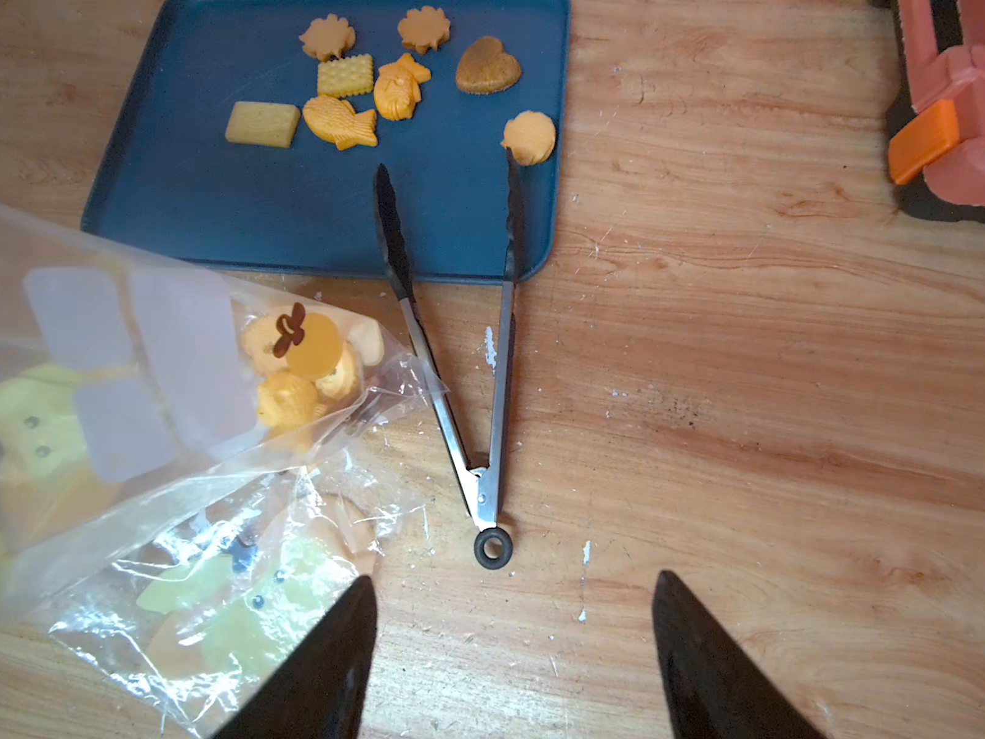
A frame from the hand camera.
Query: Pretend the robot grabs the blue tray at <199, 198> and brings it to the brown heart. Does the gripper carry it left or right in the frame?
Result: right
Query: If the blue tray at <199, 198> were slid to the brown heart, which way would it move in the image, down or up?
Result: up
